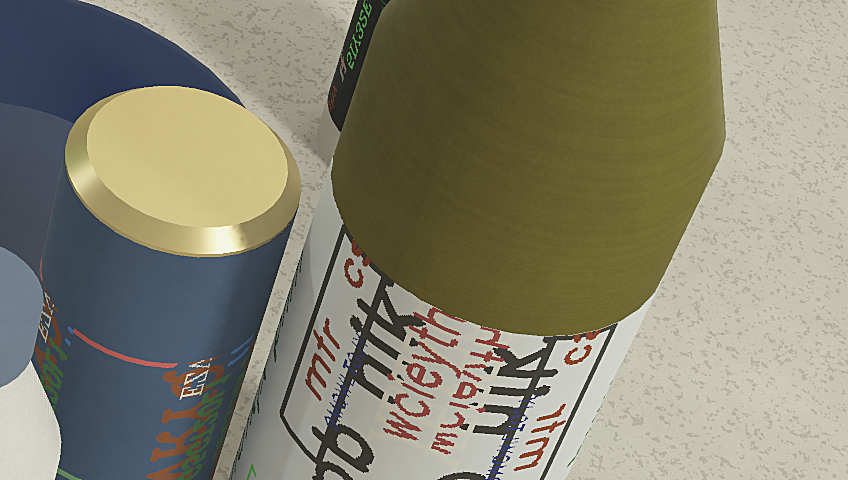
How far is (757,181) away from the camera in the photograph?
764mm

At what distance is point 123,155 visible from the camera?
0.494 m

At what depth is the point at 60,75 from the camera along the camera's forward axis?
694 millimetres

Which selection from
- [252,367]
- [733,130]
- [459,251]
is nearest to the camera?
[459,251]

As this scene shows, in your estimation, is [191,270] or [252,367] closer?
[191,270]

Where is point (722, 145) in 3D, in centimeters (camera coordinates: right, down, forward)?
(6.1, -1.9, 46.4)

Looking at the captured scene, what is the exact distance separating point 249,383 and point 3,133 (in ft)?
0.369

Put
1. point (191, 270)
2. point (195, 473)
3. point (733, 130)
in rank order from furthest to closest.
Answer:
point (733, 130)
point (195, 473)
point (191, 270)

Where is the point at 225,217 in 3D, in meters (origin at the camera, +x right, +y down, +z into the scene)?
(-0.043, -0.005, 0.489)

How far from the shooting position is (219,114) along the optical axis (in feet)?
1.678

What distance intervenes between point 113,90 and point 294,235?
72mm

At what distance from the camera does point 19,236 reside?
650mm

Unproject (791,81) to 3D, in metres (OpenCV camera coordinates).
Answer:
(0.131, -0.057, 0.809)

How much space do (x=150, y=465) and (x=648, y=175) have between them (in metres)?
0.156

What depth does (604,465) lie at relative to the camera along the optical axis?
653 millimetres

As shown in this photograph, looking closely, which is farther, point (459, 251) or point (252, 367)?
point (252, 367)

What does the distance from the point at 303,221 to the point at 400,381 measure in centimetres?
21.8

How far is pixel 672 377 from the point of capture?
686 mm

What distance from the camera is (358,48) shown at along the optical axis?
2.241 feet

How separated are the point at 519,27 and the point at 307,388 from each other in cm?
11.1

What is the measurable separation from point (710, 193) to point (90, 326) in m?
0.303

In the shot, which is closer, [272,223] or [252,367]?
[272,223]

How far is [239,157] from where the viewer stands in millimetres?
503
